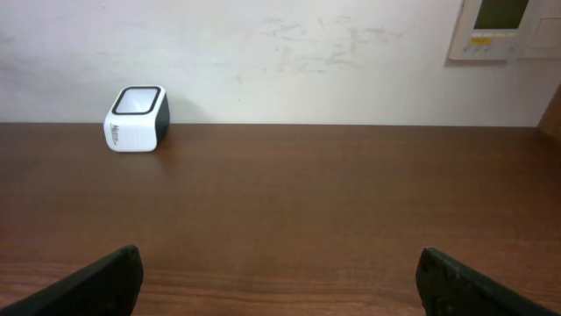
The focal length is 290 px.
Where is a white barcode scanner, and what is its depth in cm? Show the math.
Pixel: (137, 118)
Edge pixels: (105, 118), (169, 118)
Apparent size = 169 - 105 = 64 px
Physical size ≈ 11.4 cm
Distance = focal length × physical size / apparent size = 290 × 11.4 / 64 = 51.7 cm
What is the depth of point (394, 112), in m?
0.616
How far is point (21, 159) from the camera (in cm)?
49.1
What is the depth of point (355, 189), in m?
0.417
